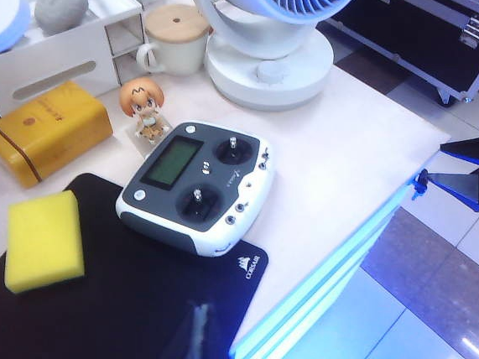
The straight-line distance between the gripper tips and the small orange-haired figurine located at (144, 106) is 16.6 inches.
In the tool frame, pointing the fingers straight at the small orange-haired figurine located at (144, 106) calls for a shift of 4.5 inches to the left and 3.9 inches down.
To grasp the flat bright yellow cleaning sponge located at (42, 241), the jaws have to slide left.
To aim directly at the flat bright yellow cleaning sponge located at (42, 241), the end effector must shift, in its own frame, down.
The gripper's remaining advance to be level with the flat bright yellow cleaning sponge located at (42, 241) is 9.7 inches.
